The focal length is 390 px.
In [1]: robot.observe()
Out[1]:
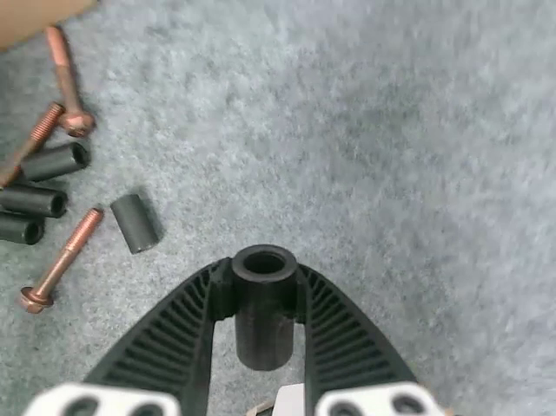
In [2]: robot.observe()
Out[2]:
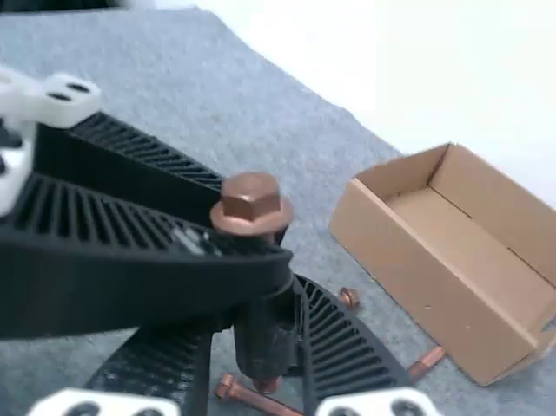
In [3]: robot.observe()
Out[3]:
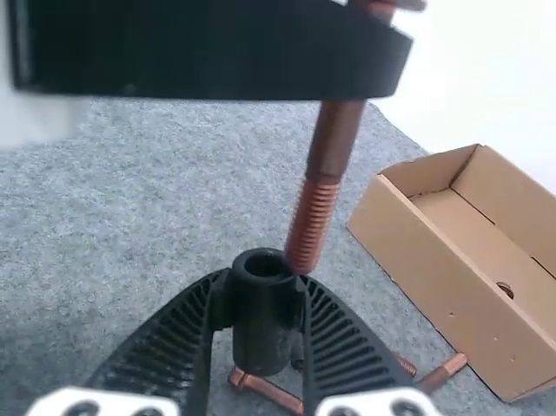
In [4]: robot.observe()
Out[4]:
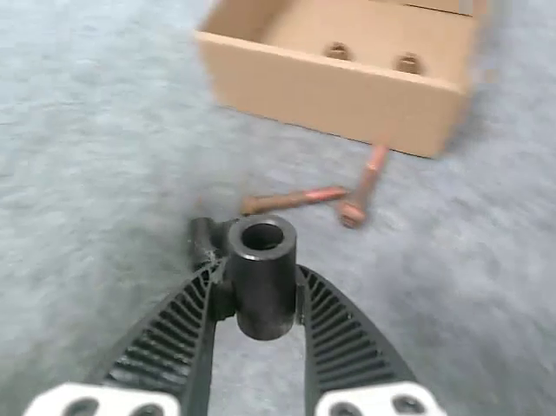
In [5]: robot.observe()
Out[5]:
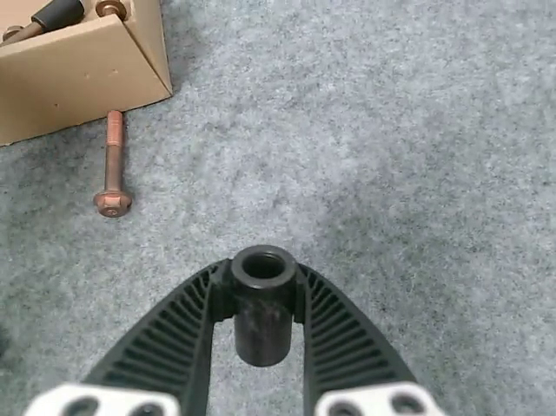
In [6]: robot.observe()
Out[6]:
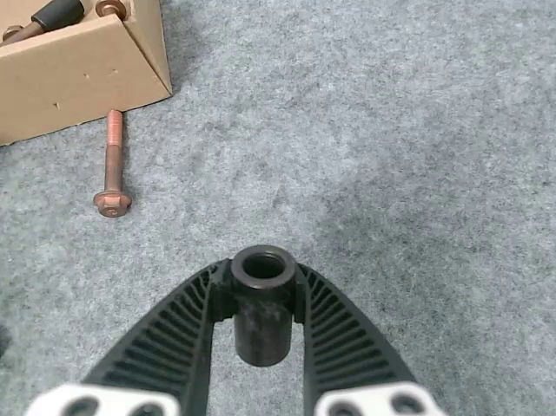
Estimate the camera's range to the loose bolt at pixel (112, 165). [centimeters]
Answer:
It's 24.1 centimetres away.
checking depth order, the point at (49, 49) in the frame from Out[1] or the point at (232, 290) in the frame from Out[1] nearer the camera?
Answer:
Looks like the point at (232, 290) in the frame from Out[1].
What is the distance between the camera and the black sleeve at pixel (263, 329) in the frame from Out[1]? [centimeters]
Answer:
About 12.4 centimetres from the camera.
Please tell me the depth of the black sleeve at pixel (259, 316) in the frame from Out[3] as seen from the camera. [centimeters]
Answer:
It's about 11.8 centimetres away.
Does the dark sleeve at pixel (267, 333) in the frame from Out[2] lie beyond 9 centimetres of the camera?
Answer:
Yes.
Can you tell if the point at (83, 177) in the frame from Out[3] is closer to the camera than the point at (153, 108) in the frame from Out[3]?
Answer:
Yes.
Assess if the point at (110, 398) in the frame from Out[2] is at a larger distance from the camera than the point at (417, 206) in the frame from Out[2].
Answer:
No.
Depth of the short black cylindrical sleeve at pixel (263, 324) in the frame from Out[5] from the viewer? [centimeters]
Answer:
It's 12.0 centimetres away.
